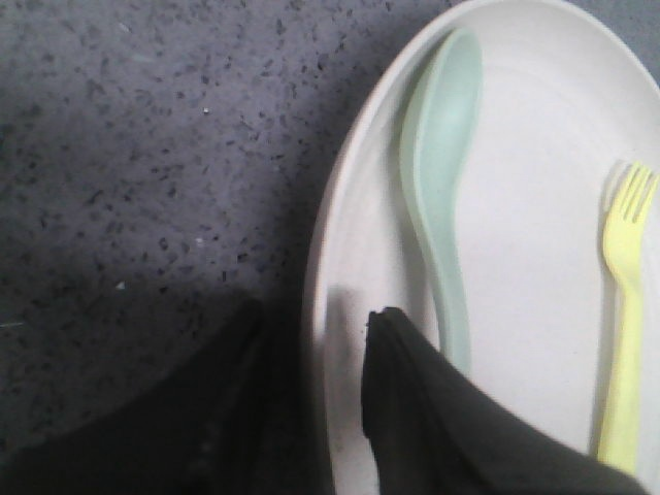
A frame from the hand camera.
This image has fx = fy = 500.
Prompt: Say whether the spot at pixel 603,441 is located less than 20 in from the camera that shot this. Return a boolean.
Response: True

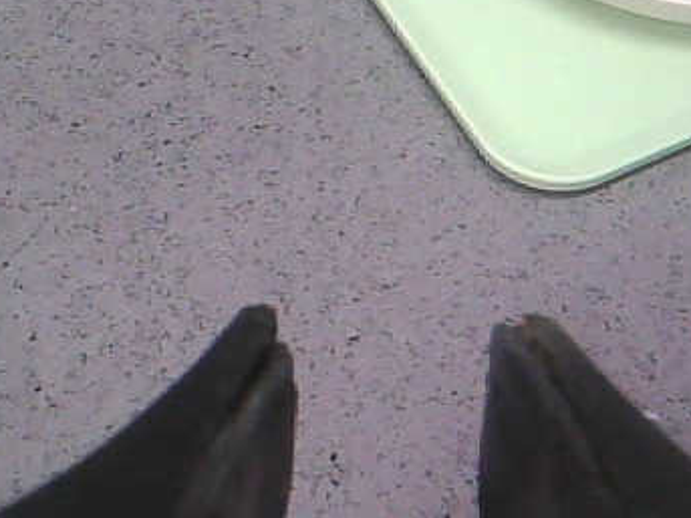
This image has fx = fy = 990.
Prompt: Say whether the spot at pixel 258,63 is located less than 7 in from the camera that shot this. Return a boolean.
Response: False

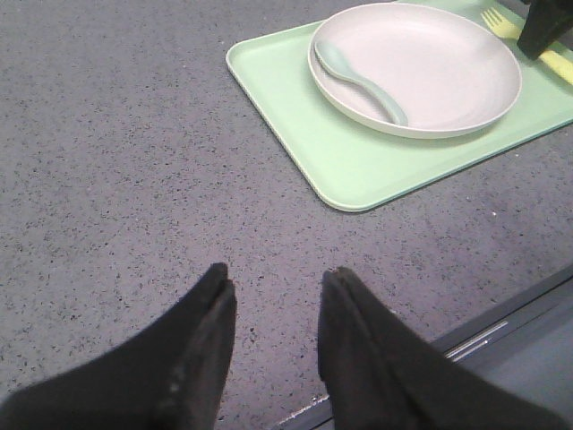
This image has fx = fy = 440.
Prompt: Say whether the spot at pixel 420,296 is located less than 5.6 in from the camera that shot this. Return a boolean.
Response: False

